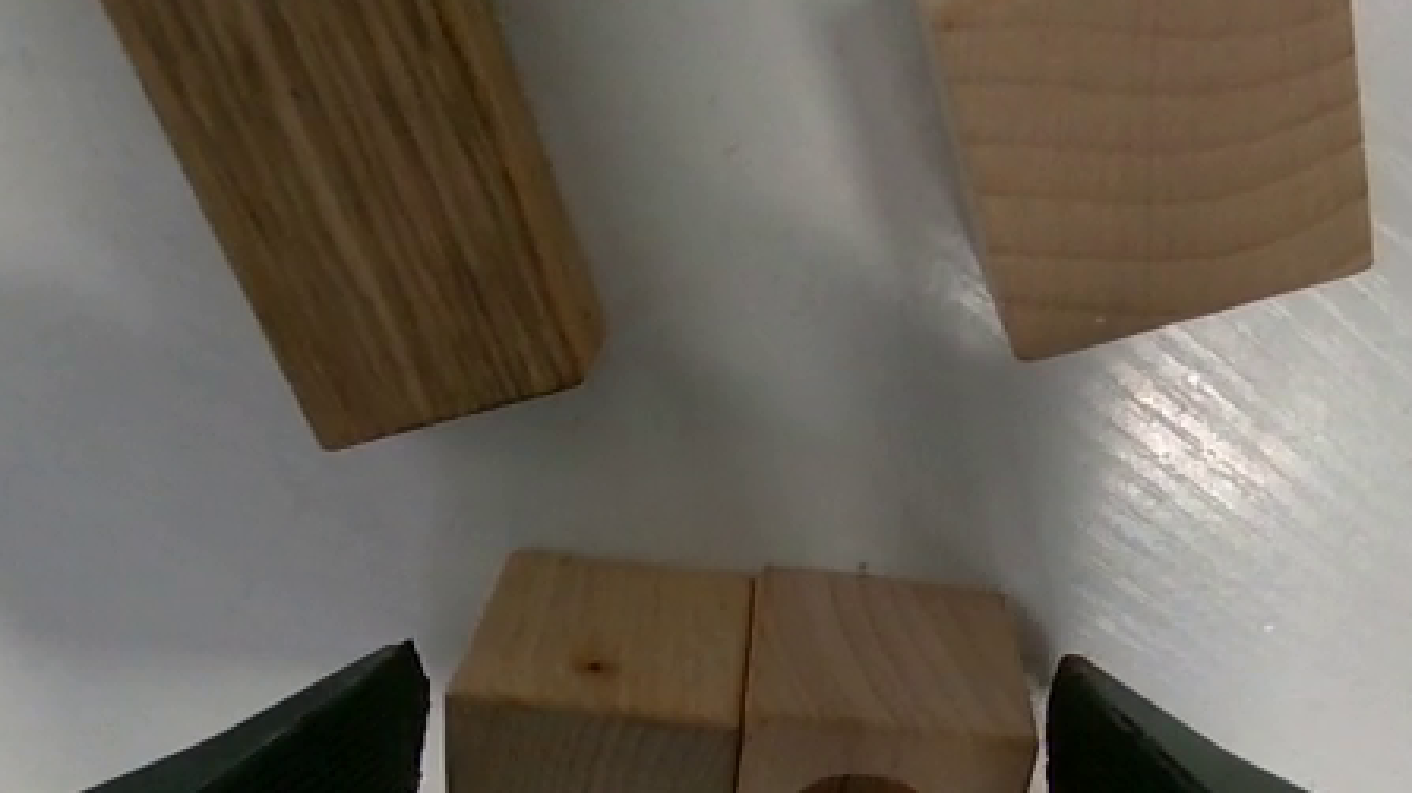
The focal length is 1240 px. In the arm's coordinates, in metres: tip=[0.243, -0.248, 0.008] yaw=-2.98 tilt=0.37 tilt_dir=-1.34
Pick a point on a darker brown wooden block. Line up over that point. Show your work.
Darker brown wooden block: pixel (598, 687)
Spot straight below the gripper: (730, 676)
Offset right in the image ≈ -0.012 m
Offset up in the image ≈ 0.014 m
Image right, in the arm's axes = (cos(yaw), sin(yaw)) = (cos(-2.98), sin(-2.98)) = (-0.987, -0.161)
Image up, in the arm's axes = (-sin(yaw), cos(yaw)) = (0.161, -0.987)
Move = offset right * image right + offset up * image up = -0.012 * (-0.987, -0.161) + 0.014 * (0.161, -0.987) = (0.014, -0.012) m
Goal = tip + move = (0.243, -0.248) + (0.014, -0.012) = (0.257, -0.260) m
Distance to move = sqrt(0.014^2 + (-0.012)^2) = 0.018 m
Lined up before moving (within 0.02 m)? 0.018 < 0.02, so yes
